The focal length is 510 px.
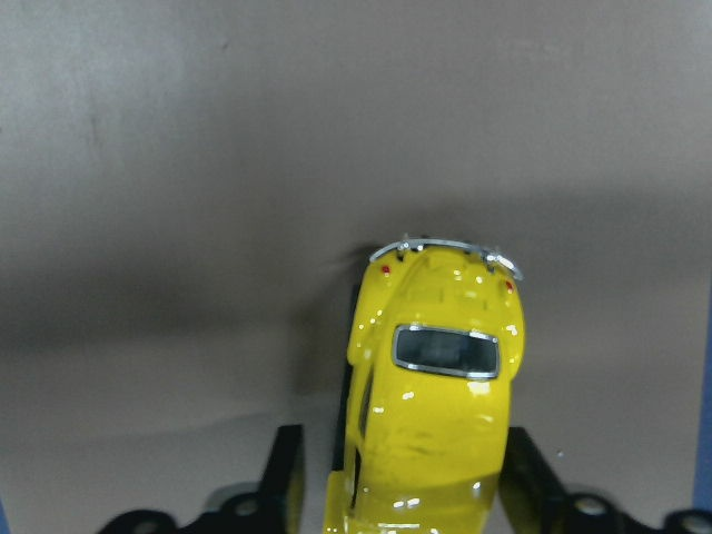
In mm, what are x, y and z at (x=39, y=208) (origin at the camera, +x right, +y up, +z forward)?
(-94, 17, 150)

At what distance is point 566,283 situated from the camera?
0.156m

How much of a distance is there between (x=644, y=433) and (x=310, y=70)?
15.5 cm

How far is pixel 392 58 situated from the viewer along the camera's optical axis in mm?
141

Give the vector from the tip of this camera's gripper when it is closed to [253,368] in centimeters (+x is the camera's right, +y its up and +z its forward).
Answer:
(-4.6, 2.6, 0.2)

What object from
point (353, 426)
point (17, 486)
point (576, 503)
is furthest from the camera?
point (17, 486)

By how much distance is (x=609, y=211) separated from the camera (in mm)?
151

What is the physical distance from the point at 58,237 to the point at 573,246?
153 millimetres

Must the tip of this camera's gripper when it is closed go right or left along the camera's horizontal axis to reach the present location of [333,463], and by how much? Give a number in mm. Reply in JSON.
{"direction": "left", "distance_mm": 21}

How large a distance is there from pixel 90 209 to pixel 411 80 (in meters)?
0.100

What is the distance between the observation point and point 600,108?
144 millimetres

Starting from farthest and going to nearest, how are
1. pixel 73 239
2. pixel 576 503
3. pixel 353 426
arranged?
pixel 73 239 > pixel 353 426 > pixel 576 503

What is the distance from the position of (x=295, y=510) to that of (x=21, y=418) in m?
0.113

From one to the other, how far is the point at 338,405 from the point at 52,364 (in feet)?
0.300

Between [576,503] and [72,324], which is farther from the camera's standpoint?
[72,324]

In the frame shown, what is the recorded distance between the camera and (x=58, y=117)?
0.144m

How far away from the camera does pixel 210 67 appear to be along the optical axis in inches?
5.55

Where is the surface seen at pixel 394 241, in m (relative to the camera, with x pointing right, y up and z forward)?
(0.010, 0.007, 0.152)

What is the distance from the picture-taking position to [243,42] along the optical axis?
14.0cm

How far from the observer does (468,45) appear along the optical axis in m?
0.140

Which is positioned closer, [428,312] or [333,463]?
[428,312]

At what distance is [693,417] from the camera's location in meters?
0.168

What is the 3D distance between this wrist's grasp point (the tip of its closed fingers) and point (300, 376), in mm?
39

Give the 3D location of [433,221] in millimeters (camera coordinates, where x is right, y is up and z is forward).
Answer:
(21, 13, 152)

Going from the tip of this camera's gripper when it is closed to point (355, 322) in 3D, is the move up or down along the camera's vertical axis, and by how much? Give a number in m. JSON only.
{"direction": "up", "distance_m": 0.044}

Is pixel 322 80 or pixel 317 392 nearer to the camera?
pixel 322 80

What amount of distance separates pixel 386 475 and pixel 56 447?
0.116 meters
